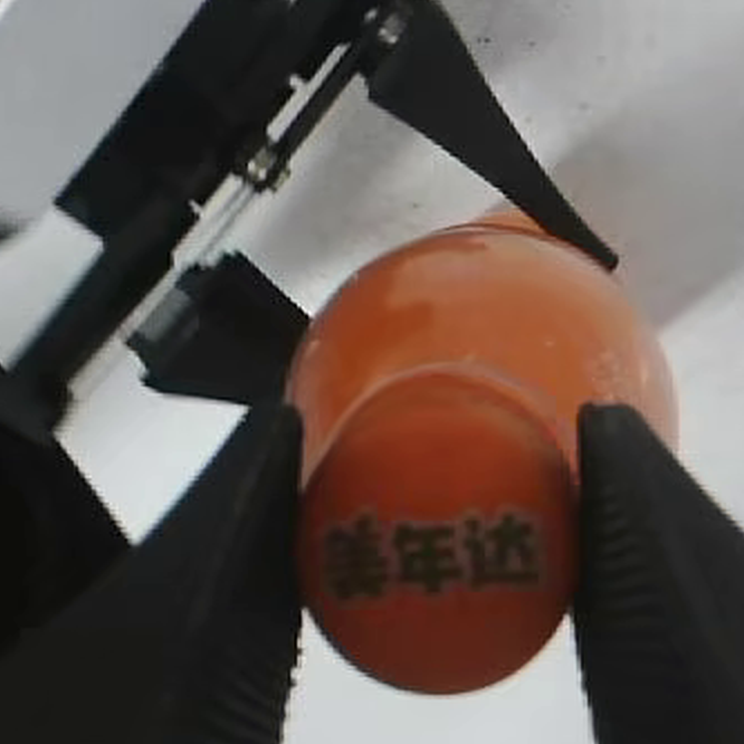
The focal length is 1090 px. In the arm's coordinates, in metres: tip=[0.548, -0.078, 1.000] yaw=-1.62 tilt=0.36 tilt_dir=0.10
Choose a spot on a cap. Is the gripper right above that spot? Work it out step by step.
Cap: pixel (439, 552)
Going straight down, the gripper lands at: (443, 495)
Error right in the image ~ -0.001 m
Error up in the image ~ -0.002 m
Image right, in the arm's axes = (cos(yaw), sin(yaw)) = (cos(-1.62), sin(-1.62)) = (-0.049, -0.999)
Image up, in the arm's axes = (-sin(yaw), cos(yaw)) = (0.999, -0.049)
Move = error right * image right + error up * image up = -0.001 * (-0.049, -0.999) + (-0.002) * (0.999, -0.049) = (-0.002, 0.001) m
Target = tip + move = (0.548, -0.078) + (-0.002, 0.001) = (0.546, -0.077) m
Length of the move = sqrt((-0.002)**2 + 0.001**2) = 0.002 m
Lined up (within 0.02 m)? 0.002 < 0.02, so yes
